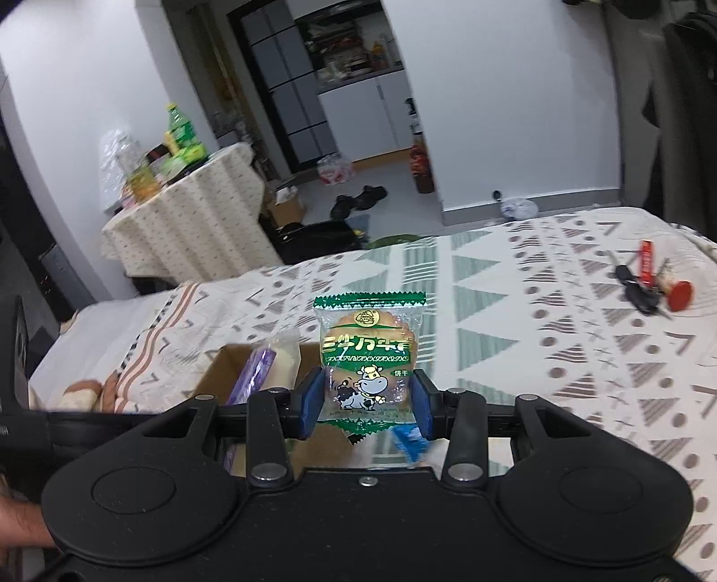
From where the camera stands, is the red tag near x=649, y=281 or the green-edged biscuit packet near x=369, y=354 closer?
The green-edged biscuit packet
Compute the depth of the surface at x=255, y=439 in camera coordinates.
2.6 inches
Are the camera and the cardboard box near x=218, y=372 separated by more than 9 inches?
Yes
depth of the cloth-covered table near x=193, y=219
33.4 inches
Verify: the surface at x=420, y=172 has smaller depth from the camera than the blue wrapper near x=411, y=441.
No
